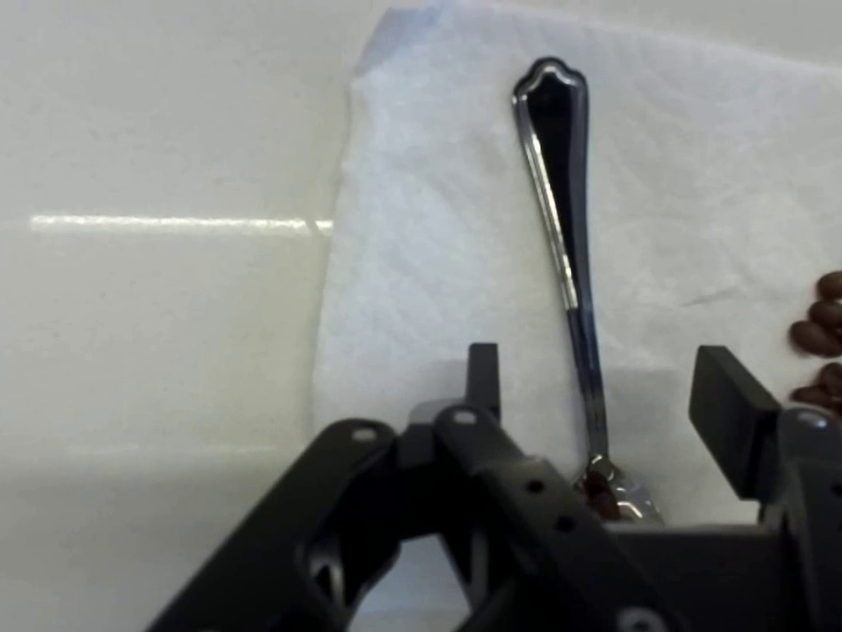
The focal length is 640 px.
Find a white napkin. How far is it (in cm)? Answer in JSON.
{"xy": [786, 169], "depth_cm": 17.8}
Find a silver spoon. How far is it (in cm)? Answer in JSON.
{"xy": [553, 95], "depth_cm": 16.8}
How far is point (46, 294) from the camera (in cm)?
17.8
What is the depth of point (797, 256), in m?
0.184
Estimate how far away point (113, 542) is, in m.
0.198
